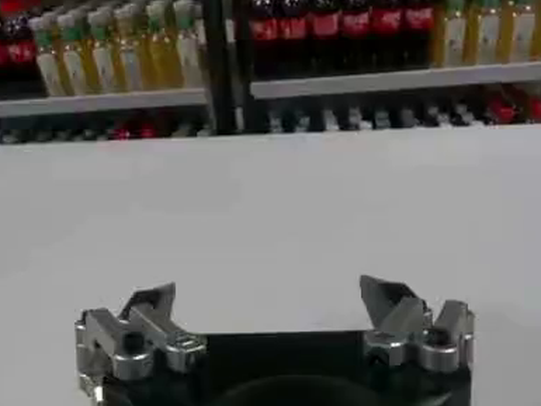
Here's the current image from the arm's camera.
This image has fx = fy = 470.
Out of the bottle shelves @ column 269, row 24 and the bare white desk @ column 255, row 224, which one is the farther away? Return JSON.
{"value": "bottle shelves"}
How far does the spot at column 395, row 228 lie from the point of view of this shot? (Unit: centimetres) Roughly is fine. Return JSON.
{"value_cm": 43}
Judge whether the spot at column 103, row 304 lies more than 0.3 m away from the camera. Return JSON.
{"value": true}
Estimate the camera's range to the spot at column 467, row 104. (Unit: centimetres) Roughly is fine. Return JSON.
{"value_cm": 127}
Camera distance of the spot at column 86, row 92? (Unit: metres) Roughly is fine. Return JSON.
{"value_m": 1.17}
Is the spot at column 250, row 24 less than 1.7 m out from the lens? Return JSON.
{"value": true}
